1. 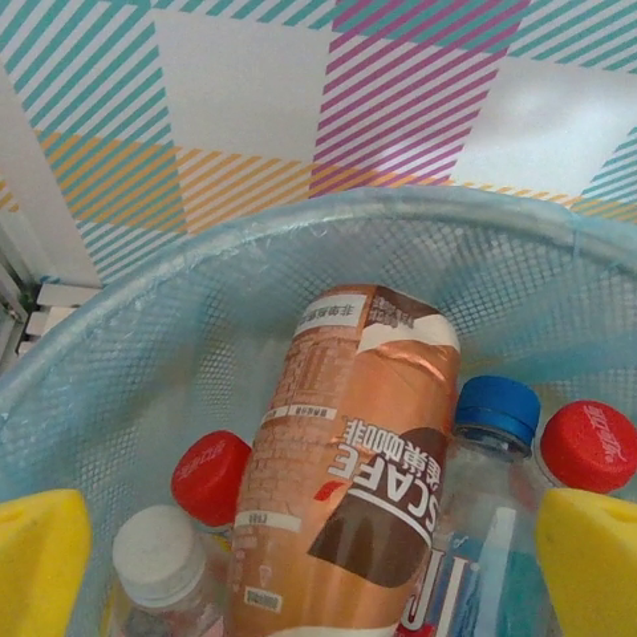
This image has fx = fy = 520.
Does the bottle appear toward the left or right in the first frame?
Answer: left
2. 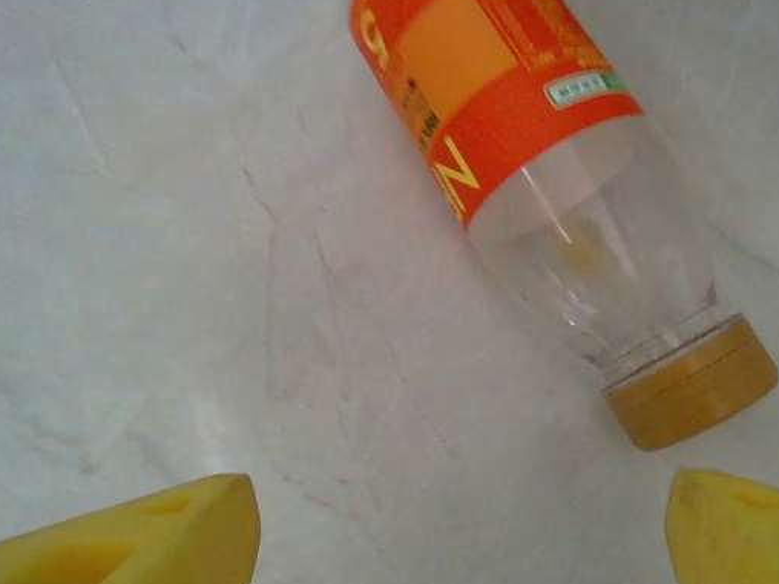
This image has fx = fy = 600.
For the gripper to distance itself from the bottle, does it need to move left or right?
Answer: left
